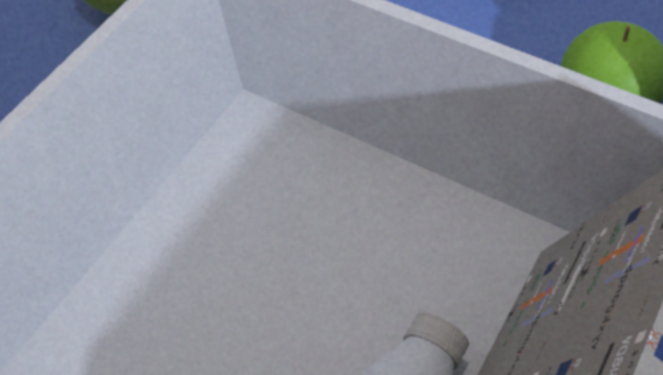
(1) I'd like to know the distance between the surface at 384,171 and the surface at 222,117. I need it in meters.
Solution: Approximately 0.112 m
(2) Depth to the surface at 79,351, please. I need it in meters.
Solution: Approximately 0.438 m
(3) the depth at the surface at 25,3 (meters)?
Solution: Approximately 0.596 m
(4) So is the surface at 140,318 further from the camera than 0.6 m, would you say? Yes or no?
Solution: No
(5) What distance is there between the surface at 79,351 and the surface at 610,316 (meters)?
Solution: Approximately 0.283 m
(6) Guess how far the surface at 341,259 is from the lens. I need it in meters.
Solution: Approximately 0.453 m
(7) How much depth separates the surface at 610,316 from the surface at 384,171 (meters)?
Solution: Approximately 0.209 m
